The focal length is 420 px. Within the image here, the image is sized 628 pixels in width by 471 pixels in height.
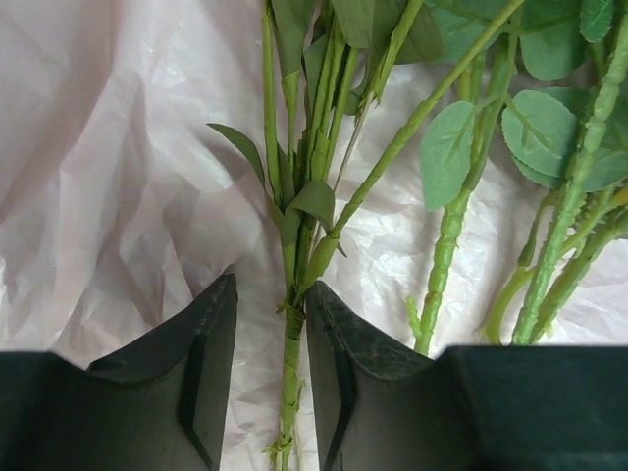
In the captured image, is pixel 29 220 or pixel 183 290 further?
pixel 183 290

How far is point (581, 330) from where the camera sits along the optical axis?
161mm

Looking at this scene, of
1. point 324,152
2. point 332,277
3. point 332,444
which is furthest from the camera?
point 332,277

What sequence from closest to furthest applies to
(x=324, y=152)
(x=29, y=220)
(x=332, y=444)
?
(x=332, y=444)
(x=29, y=220)
(x=324, y=152)

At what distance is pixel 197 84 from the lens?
142 mm

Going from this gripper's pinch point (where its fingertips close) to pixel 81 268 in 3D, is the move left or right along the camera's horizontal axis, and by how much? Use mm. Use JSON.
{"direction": "left", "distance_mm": 53}

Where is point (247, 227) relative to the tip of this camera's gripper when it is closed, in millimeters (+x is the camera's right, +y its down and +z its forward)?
(-7, -22, 2)

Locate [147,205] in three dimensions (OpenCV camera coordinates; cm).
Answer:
(-5.6, -1.0, 13.7)

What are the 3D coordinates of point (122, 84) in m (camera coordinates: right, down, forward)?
(-0.062, -0.049, 0.131)

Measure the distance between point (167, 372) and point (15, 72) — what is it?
0.274 feet

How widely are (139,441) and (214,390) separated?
4.1 centimetres

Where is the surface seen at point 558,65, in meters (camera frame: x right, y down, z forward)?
(0.070, -0.049, 0.128)

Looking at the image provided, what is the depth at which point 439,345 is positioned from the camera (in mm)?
158

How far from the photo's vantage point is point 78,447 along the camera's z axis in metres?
0.036

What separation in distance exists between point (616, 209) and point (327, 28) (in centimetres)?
10.1

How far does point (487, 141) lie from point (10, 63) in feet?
0.422

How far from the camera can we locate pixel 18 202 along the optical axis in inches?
4.13

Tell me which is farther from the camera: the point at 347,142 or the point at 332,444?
the point at 347,142

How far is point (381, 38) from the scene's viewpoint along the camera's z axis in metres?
0.121

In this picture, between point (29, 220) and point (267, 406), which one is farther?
point (267, 406)

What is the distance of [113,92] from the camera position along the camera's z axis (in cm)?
12.9

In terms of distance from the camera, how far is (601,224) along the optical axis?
0.134 m

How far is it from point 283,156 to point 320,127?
0.015 metres

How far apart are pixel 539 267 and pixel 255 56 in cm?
11.3

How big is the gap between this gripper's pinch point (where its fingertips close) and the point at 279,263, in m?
0.010

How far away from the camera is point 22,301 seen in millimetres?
112

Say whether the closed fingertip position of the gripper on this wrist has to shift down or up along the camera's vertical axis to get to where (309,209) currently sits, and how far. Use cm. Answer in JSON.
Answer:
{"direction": "up", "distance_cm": 2.6}
